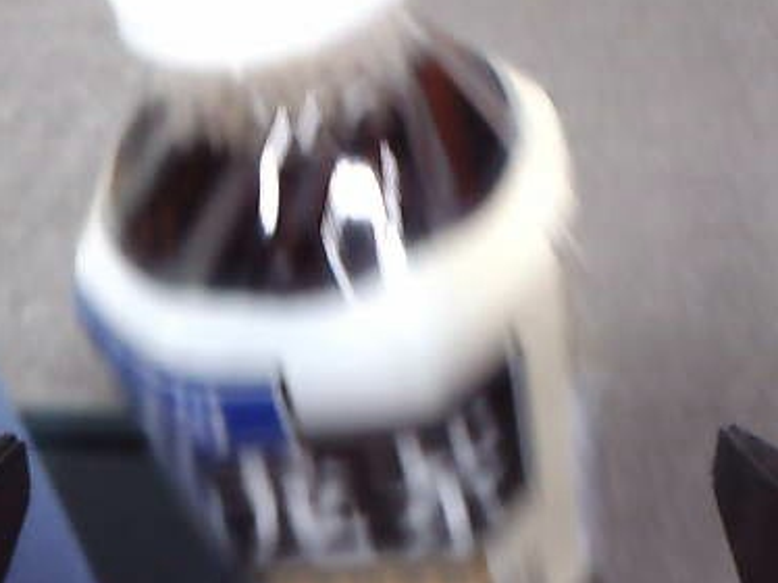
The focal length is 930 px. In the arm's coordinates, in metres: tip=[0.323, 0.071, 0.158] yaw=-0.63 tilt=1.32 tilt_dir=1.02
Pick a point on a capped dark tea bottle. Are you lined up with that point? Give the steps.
Capped dark tea bottle: pixel (344, 429)
Spot straight below the gripper: (378, 461)
Gap right in the picture ~ 0.000 m
Gap up in the picture ~ -0.009 m, ignoring height (the point only appears above the landing spot because of the viewpoint)
Picture right, in the arm's axes = (cos(yaw), sin(yaw)) = (cos(-0.63), sin(-0.63)) = (0.808, -0.589)
Picture up, in the arm's axes = (-sin(yaw), cos(yaw)) = (0.589, 0.808)
Move = gap right * picture right + gap up * picture up = 0.000 * (0.808, -0.589) + (-0.009) * (0.589, 0.808) = (-0.005, -0.007) m
Goal = tip + move = (0.323, 0.071) + (-0.005, -0.007) = (0.318, 0.064) m
Distance to move = sqrt((-0.005)**2 + (-0.007)**2) = 0.009 m
Lined up (within 0.02 m)? 0.009 < 0.02, so yes
